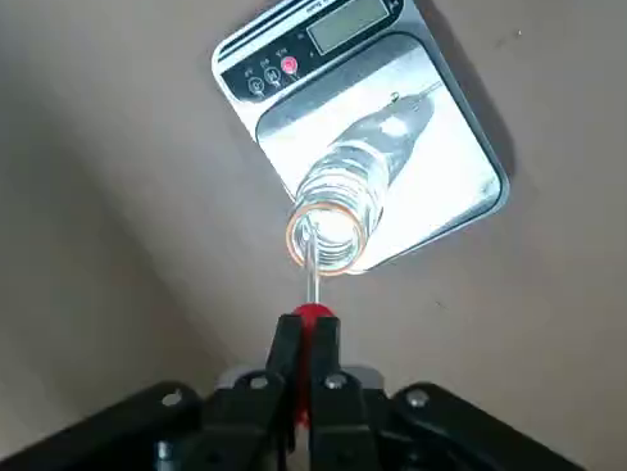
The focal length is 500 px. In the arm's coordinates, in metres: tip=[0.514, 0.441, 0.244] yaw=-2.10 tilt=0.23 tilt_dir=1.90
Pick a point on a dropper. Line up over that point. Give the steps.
Dropper: at (307, 318)
Spot straight below the gripper: (349, 224)
Gap right in the picture ≈ 0.000 m
Gap up in the picture ≈ 0.013 m (as if seen from straight overhead; perspective puts the point's pixel below the landing spot)
Picture right, in the arm's axes = (cos(yaw), sin(yaw)) = (cos(-2.10), sin(-2.10)) = (-0.505, -0.863)
Picture up, in the arm's axes = (-sin(yaw), cos(yaw)) = (0.863, -0.505)
Move = gap right × picture right + gap up × picture up = 0.000 × (-0.505, -0.863) + 0.013 × (0.863, -0.505) = (0.011, -0.007) m
Target = tip + move = (0.514, 0.441) + (0.011, -0.007) = (0.525, 0.434) m
Distance to move = √(0.011² + (-0.007)²) = 0.013 m
Lined up before the move (within 0.02 m)? 0.013 < 0.02, so yes
